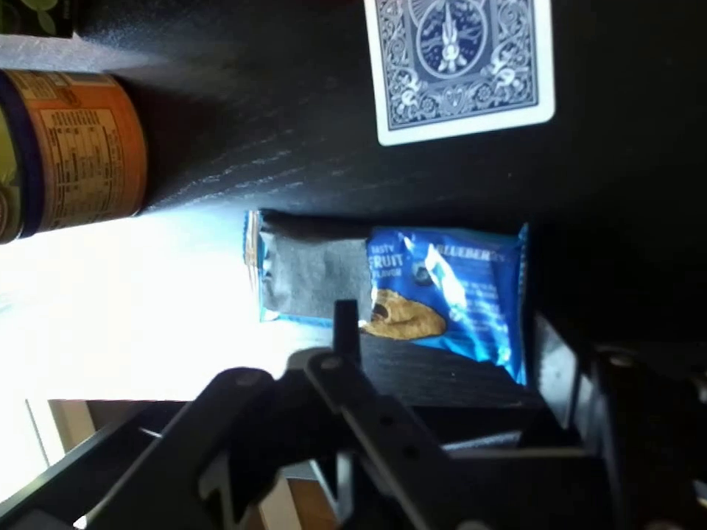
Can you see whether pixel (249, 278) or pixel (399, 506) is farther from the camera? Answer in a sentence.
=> Of pixel (249, 278) and pixel (399, 506), the one farther from the camera is pixel (249, 278).
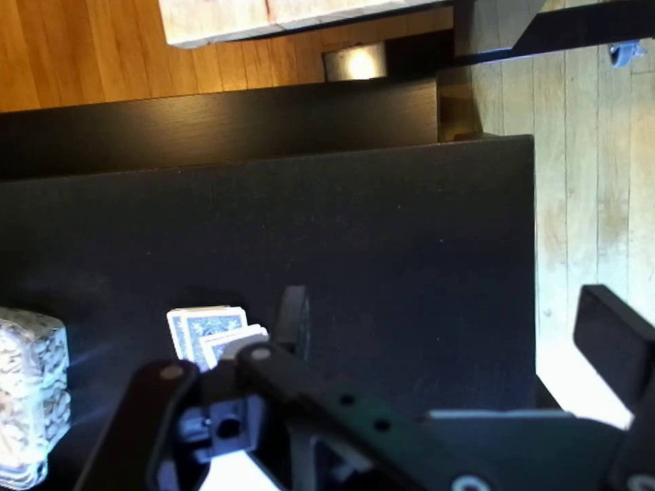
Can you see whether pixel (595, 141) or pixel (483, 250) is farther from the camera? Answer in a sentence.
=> Of pixel (595, 141) and pixel (483, 250), the one farther from the camera is pixel (595, 141).
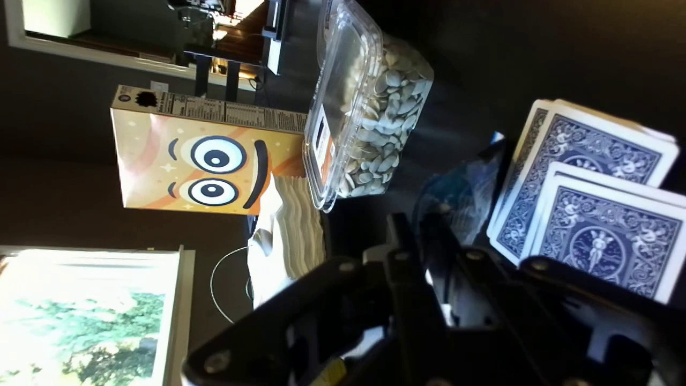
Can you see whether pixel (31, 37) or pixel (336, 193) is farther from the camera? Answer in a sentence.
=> Of pixel (31, 37) and pixel (336, 193), the one farther from the camera is pixel (31, 37).
